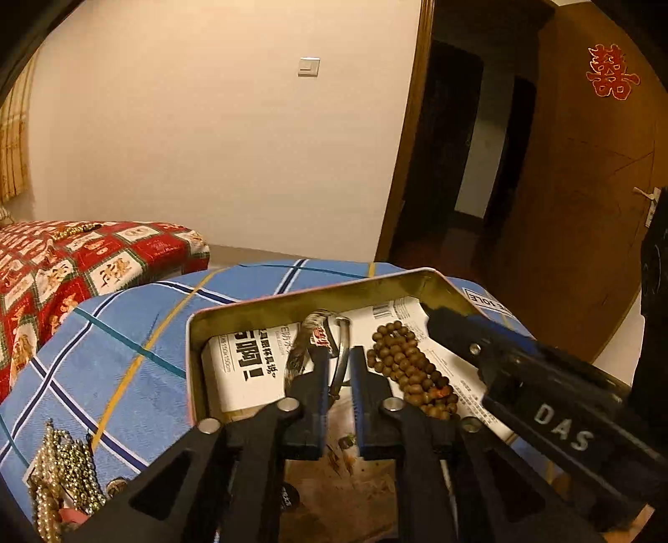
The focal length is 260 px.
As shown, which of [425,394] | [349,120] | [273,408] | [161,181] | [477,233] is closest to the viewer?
[273,408]

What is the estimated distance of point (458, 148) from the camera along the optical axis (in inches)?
86.08

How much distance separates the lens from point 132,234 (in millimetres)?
331

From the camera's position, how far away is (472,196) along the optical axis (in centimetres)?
251.0

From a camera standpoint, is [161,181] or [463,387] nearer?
[463,387]

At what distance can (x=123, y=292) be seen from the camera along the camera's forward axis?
183mm

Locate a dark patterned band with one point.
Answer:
(321, 347)

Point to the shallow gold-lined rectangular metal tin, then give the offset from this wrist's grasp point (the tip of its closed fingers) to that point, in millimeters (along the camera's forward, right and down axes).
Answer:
[293, 299], offset (45, -30, -27)

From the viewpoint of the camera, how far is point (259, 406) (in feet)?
0.467

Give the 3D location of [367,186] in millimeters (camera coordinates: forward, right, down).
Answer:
(1087, 139, -457)

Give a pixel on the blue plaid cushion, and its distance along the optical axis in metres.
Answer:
(125, 326), 0.158 metres

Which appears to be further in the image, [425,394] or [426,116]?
[426,116]

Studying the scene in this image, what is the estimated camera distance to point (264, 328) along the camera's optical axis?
0.581 feet

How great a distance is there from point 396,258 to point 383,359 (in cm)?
156.7

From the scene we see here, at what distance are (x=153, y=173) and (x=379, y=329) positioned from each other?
1.473 meters

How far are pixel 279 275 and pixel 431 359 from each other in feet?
0.525

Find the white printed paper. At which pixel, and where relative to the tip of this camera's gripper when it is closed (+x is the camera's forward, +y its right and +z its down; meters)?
[247, 368], offset (0.031, -0.060, 0.020)

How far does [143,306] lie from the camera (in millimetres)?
179

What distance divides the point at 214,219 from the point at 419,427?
4.490ft

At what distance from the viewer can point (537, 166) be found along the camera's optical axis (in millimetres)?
948

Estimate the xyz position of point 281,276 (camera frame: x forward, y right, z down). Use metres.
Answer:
(0.249, -0.055, -0.012)
